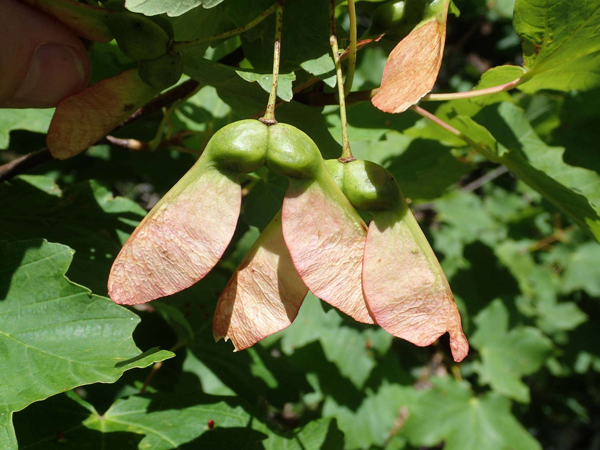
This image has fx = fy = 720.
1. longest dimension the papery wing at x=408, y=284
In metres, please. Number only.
0.026
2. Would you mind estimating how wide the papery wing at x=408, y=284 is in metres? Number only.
0.013
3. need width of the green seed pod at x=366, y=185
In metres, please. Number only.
0.008
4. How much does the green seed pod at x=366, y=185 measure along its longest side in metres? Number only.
0.014
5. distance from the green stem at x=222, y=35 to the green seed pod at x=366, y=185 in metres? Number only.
0.037
